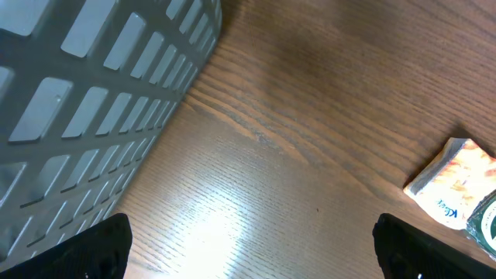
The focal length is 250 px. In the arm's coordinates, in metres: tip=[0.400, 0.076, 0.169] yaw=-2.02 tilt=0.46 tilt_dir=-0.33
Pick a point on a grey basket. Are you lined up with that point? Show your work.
Grey basket: at (104, 57)
Spot straight below the gripper: (258, 170)
Error right in the image ≈ -0.067 m
Error up in the image ≈ 0.071 m
Image right, in the arm's axes = (cos(yaw), sin(yaw)) = (cos(-2.02), sin(-2.02)) = (-0.434, -0.901)
Image up, in the arm's axes = (-sin(yaw), cos(yaw)) = (0.901, -0.434)
Move = error right * image right + error up * image up = -0.067 * (-0.434, -0.901) + 0.071 * (0.901, -0.434) = (0.093, 0.030) m
New position = tip + move = (0.400, 0.076) + (0.093, 0.030) = (0.493, 0.106) m
Distance to move = sqrt(0.093^2 + 0.030^2) = 0.098 m
Lined up (within 0.02 m)? 0.098 >= 0.02, so no
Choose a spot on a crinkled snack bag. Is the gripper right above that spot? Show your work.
Crinkled snack bag: at (455, 182)
Spot straight below the gripper: (258, 170)
Error right in the image ≈ 0.185 m
Error up in the image ≈ -0.004 m
Image right, in the arm's axes = (cos(yaw), sin(yaw)) = (cos(-2.02), sin(-2.02)) = (-0.434, -0.901)
Image up, in the arm's axes = (-sin(yaw), cos(yaw)) = (0.901, -0.434)
Move = error right * image right + error up * image up = 0.185 * (-0.434, -0.901) + (-0.004) * (0.901, -0.434) = (-0.084, -0.165) m
New position = tip + move = (0.400, 0.076) + (-0.084, -0.165) = (0.316, -0.089) m
Distance to move = sqrt((-0.084)^2 + (-0.165)^2) = 0.185 m
Lined up (within 0.02 m)? 0.185 >= 0.02, so no
